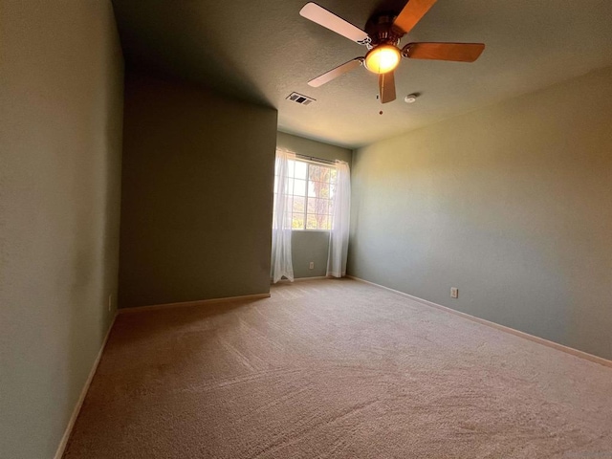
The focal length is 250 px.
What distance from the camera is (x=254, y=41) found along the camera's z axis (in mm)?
2045

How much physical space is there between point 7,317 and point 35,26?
882 millimetres

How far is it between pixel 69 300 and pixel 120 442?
68 cm

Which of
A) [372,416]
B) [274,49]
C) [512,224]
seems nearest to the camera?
[372,416]

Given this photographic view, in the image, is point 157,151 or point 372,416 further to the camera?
point 157,151

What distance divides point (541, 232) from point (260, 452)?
9.86 ft

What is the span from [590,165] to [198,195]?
3.81 m

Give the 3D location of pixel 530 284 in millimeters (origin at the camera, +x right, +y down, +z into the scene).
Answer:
(2239, 549, 2543)

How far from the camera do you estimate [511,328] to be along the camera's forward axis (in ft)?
8.70

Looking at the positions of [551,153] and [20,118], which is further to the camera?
[551,153]

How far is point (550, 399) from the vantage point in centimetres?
160

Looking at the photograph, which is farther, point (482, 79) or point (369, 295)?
point (369, 295)

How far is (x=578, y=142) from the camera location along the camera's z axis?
7.52 feet

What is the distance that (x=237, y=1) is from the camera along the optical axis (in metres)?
1.69

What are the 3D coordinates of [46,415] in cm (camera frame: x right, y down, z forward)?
(-96, 69, 94)

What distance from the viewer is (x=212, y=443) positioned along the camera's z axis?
1.18 metres

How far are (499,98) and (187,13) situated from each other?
3.07m

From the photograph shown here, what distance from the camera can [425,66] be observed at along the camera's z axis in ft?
7.39

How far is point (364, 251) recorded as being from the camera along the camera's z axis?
14.9 ft

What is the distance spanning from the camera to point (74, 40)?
44.1 inches

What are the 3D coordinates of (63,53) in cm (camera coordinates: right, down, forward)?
(-96, -70, 101)

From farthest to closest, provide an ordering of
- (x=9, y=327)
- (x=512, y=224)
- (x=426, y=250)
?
(x=426, y=250) → (x=512, y=224) → (x=9, y=327)

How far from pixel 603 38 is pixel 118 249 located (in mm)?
4360
